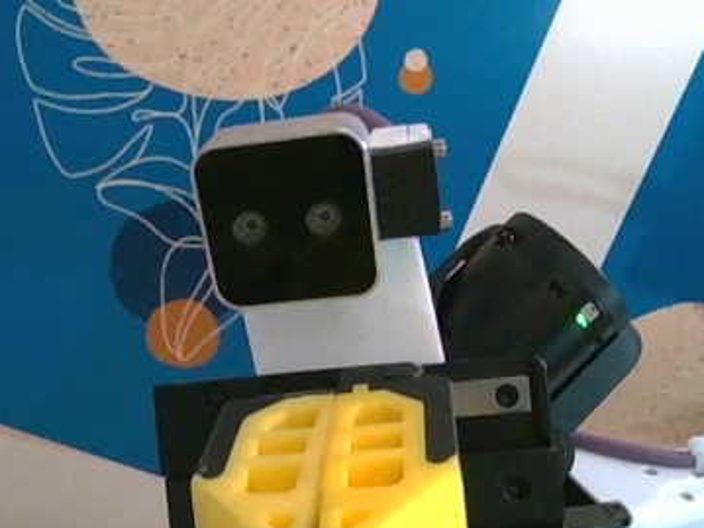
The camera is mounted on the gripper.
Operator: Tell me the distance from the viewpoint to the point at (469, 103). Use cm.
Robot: Around 63.0 cm
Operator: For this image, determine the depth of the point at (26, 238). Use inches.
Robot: Around 24.2 in
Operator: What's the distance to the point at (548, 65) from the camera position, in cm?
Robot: Around 63.0 cm
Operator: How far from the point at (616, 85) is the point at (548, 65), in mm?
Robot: Around 59 mm
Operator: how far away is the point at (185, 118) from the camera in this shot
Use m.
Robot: Around 0.610 m
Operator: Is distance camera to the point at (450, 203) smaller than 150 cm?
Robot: Yes
